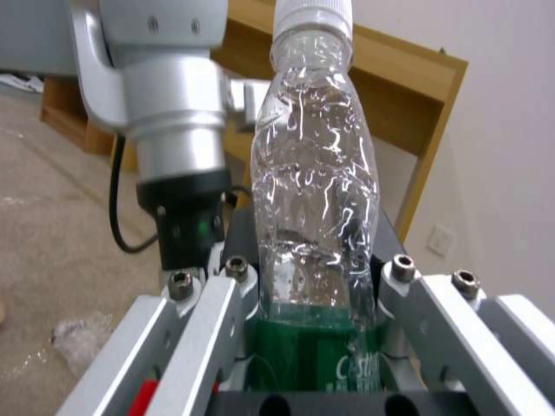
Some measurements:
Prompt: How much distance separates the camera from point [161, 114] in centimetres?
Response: around 18.7 cm

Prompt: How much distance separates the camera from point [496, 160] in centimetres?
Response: around 114.2 cm

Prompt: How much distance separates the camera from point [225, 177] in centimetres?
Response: around 20.3 cm

